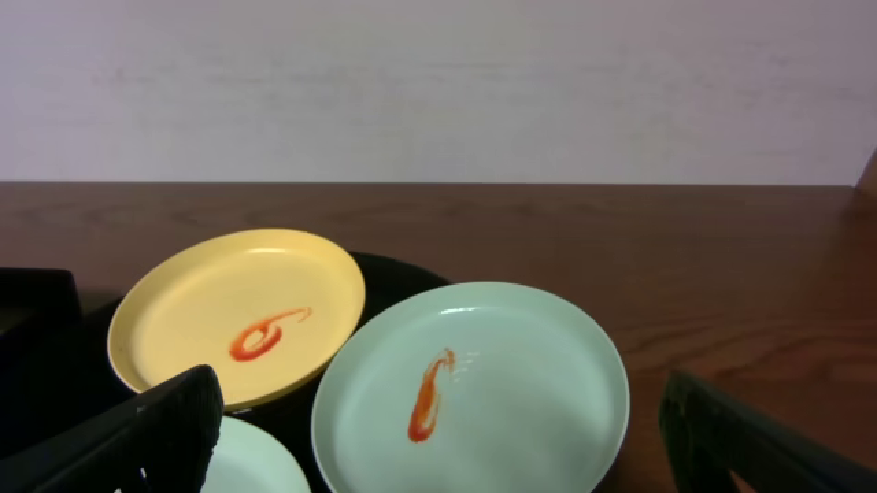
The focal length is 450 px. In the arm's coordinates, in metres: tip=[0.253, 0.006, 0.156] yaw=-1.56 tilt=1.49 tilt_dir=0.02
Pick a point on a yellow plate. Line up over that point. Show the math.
Yellow plate: at (236, 318)
Where the gripper would land: below the image
Offset right in the image ≈ -0.165 m
Offset up in the image ≈ 0.210 m
Image right, in the arm's axes = (cos(yaw), sin(yaw)) = (cos(-1.56), sin(-1.56)) = (0.011, -1.000)
Image up, in the arm's axes = (-sin(yaw), cos(yaw)) = (1.000, 0.011)
Move = offset right × image right + offset up × image up = -0.165 × (0.011, -1.000) + 0.210 × (1.000, 0.011) = (0.208, 0.167) m
Target = tip + move = (0.253, 0.006) + (0.208, 0.167) = (0.461, 0.173) m
Length of the move = √(0.208² + 0.167²) = 0.267 m
Already lined up (within 0.02 m)? 0.267 ≥ 0.02, so no
